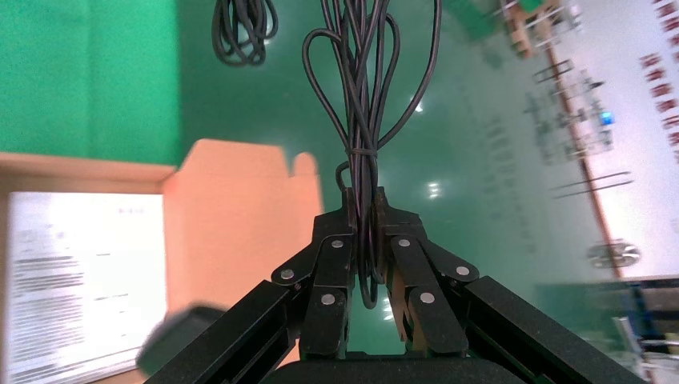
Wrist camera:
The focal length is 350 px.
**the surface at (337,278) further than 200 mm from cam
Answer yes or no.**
no

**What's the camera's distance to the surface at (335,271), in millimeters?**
about 102 mm

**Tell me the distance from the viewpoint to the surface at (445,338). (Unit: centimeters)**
about 7.7 cm

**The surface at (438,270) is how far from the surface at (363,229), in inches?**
about 1.7 in

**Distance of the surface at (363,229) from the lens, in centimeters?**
about 13.9 cm

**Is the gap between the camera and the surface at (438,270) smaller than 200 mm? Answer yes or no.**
yes

